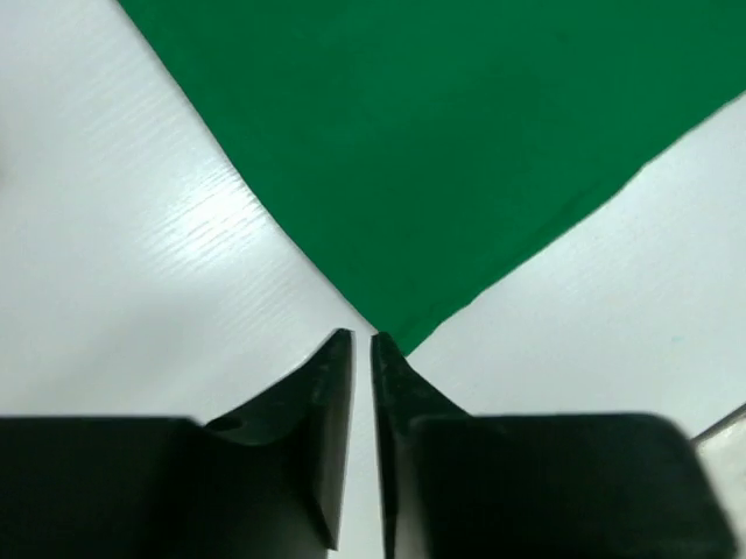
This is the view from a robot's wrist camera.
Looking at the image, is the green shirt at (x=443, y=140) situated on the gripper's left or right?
Right
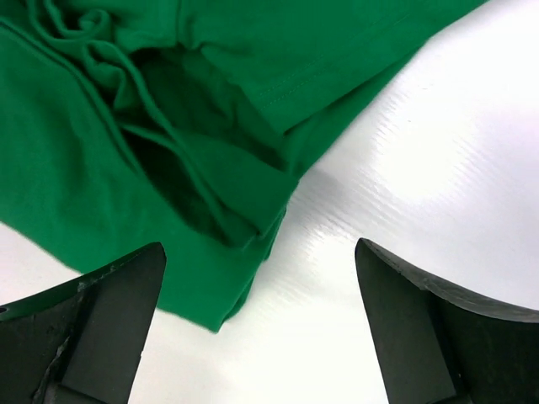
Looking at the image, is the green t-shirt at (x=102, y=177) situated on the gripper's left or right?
Left
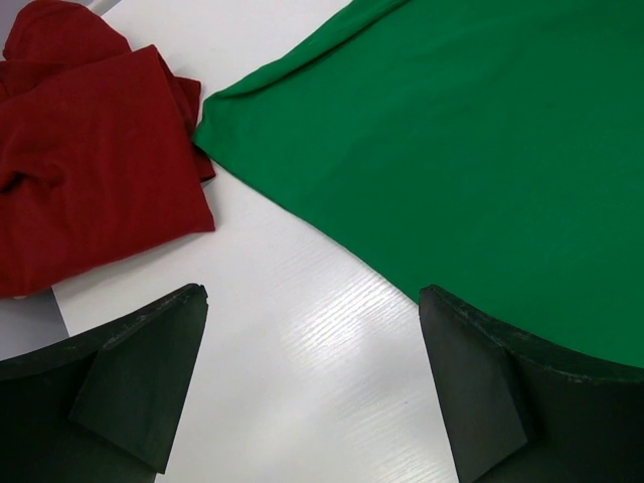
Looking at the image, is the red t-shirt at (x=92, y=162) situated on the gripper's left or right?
Left
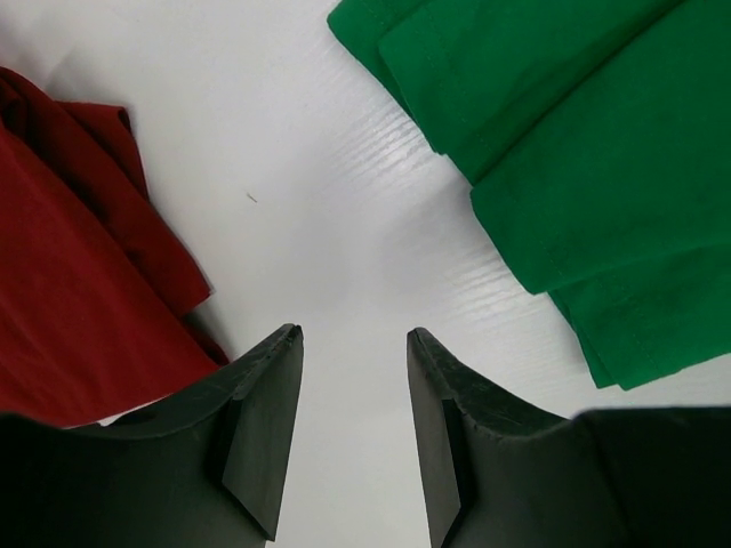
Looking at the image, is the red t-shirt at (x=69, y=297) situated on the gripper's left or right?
Left
